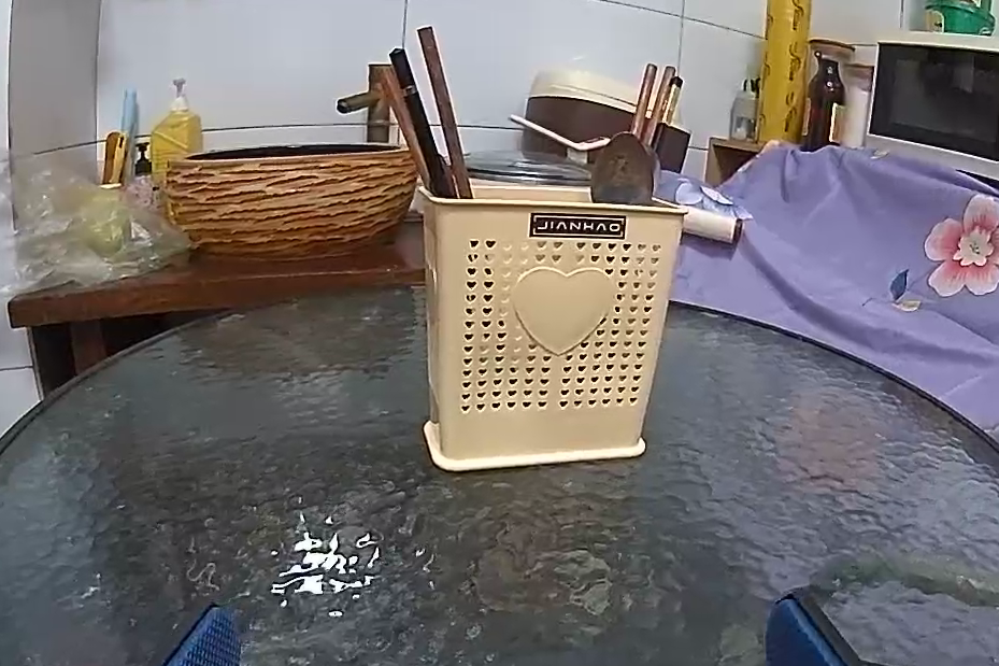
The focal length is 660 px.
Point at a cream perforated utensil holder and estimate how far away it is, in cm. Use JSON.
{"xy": [555, 333], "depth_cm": 35.7}
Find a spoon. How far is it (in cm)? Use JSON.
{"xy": [622, 167], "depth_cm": 36.0}
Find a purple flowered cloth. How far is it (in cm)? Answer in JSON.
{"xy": [988, 324], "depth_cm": 69.2}
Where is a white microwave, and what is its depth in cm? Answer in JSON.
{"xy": [988, 102], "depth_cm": 74.7}
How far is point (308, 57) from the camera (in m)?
1.059
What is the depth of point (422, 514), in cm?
34.1
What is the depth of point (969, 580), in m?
0.295
